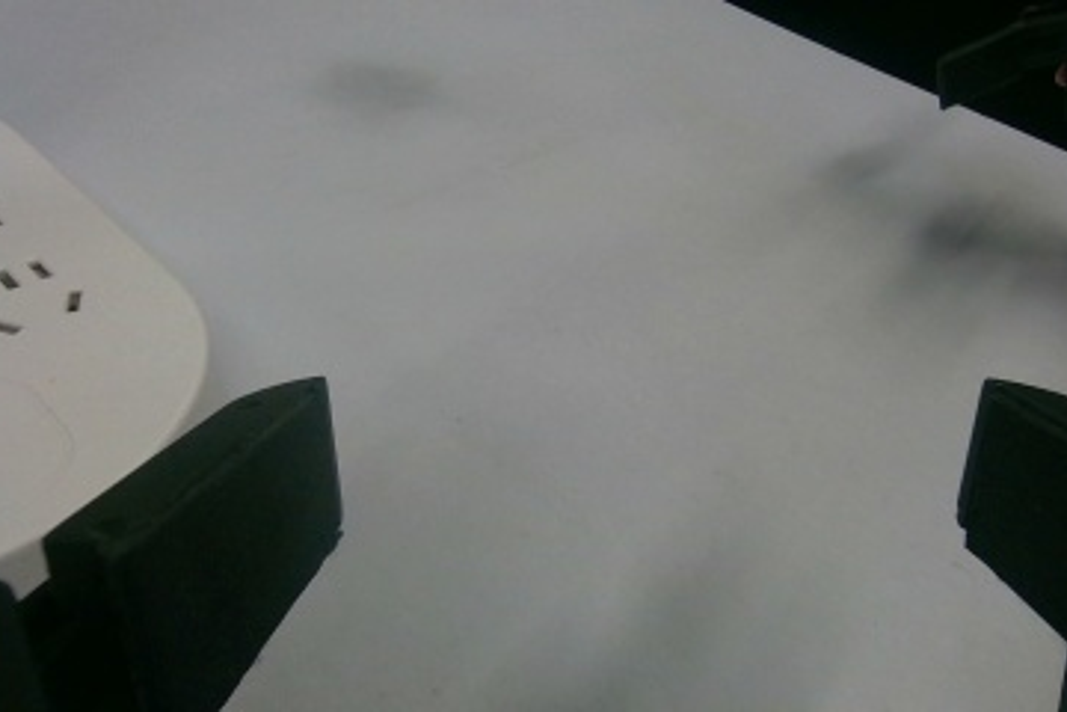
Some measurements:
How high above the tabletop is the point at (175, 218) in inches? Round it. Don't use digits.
Zero inches
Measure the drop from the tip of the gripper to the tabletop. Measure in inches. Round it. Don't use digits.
Three inches
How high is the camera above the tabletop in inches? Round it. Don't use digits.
Six inches
